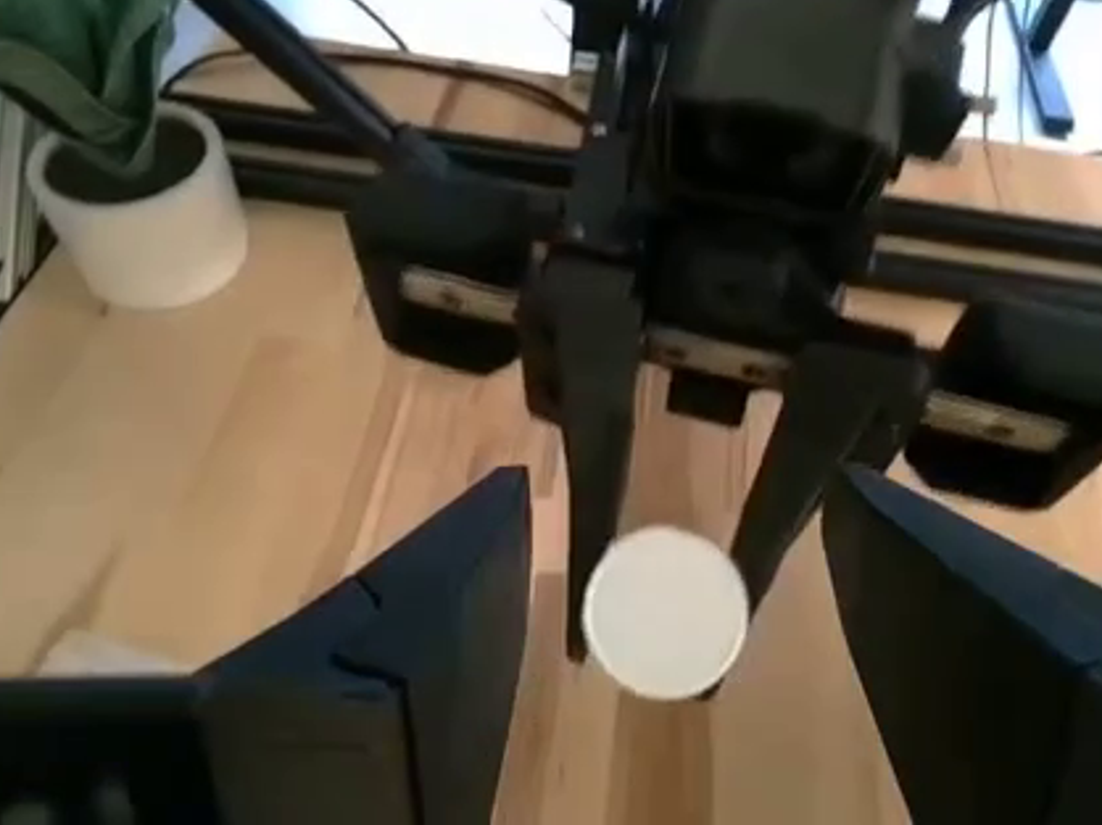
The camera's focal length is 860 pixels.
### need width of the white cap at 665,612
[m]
About 0.025 m

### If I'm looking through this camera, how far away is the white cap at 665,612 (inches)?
About 5.2 in

